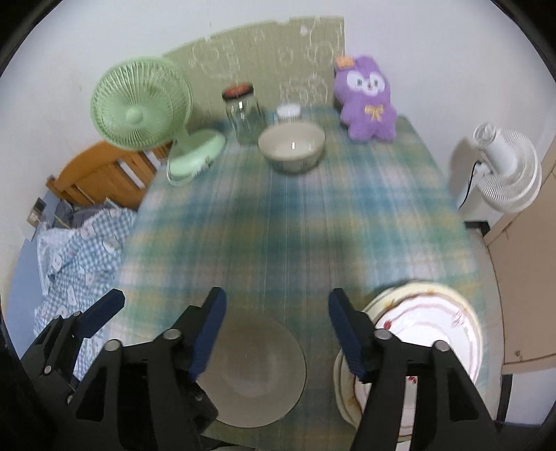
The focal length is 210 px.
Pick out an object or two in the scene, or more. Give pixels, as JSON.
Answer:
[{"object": "white fan", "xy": [500, 170]}]

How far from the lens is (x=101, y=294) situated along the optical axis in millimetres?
558

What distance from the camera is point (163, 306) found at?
1.053ft

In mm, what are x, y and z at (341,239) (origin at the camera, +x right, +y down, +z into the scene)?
(101, 2, 323)

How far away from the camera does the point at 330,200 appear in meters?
0.362

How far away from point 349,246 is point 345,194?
103mm

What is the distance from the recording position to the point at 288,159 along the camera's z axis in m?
0.333

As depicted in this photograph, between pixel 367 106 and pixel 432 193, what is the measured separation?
22.6 centimetres

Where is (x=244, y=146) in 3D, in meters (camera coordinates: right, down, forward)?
(-0.077, -0.222, 0.486)

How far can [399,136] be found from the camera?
41.8 cm

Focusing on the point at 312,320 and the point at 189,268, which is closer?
the point at 312,320

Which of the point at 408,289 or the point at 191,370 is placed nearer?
the point at 191,370

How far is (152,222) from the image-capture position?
16.62 inches

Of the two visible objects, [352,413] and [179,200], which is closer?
[352,413]

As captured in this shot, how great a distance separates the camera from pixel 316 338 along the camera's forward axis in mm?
260

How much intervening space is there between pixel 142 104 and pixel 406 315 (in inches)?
20.07

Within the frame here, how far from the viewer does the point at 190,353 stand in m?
0.067

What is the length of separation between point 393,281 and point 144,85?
1.680 ft
